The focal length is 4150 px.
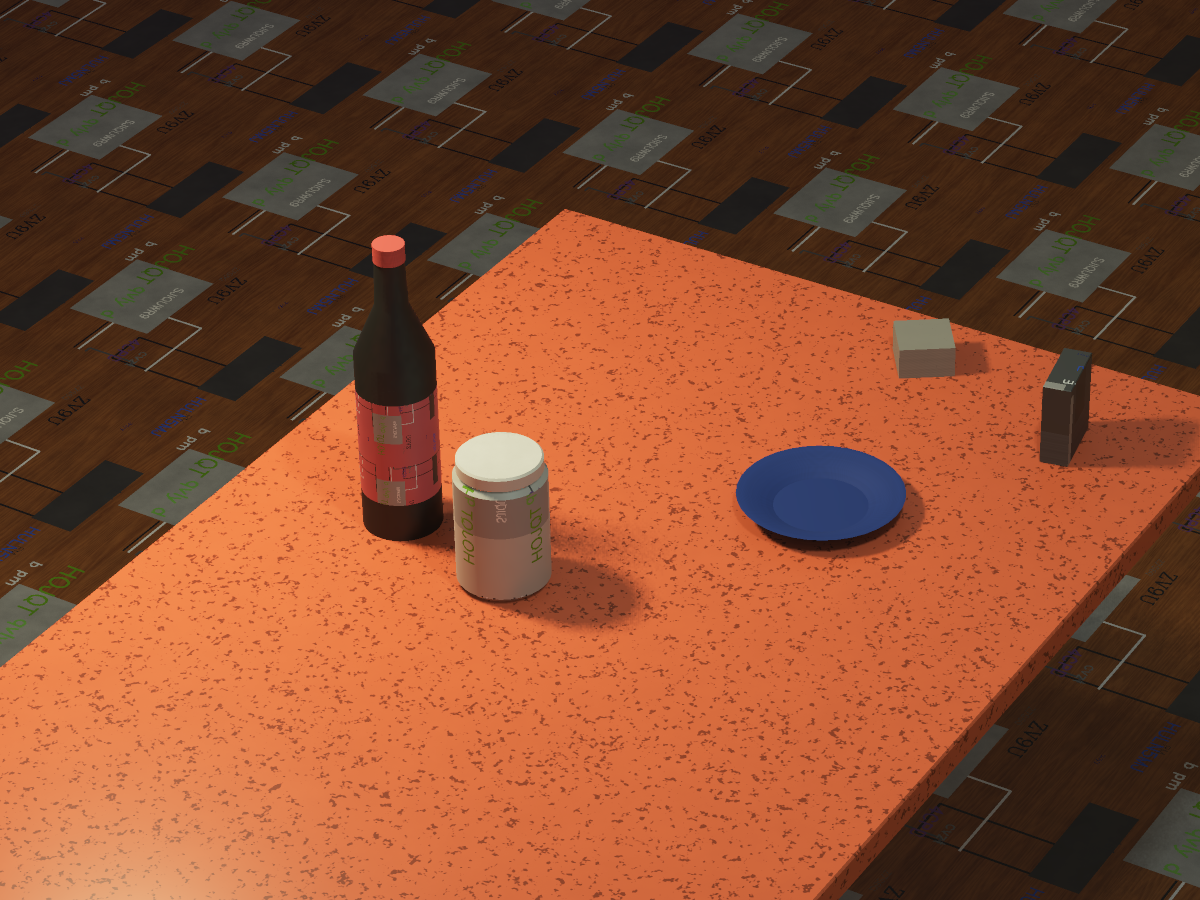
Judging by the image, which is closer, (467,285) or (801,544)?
(801,544)

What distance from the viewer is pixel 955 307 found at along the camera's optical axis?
567.6 cm

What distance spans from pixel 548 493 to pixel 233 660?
32.3 centimetres

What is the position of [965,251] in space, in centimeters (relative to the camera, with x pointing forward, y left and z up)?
(580.1, -51.0, 27.7)

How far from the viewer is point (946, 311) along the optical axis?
18.596 feet

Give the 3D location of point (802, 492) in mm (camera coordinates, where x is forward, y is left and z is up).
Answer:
(3942, -192, -40)

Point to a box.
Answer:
[1065, 407]

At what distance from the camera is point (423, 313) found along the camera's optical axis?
18.670 ft

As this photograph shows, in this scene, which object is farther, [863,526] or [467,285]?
[467,285]

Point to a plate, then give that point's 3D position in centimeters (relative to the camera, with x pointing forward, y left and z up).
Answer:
(821, 493), at (394.0, -21.0, -4.1)

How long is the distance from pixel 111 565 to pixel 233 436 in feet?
1.050

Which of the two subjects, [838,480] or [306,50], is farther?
[306,50]

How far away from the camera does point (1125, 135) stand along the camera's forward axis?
6.070m

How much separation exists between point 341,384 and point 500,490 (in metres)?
1.825

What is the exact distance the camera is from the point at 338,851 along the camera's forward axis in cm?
350.9

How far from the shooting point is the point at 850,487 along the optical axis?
3.948 m

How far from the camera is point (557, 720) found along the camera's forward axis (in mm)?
3656

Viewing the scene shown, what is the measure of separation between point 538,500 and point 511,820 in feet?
1.150

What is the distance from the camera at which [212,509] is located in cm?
394.5
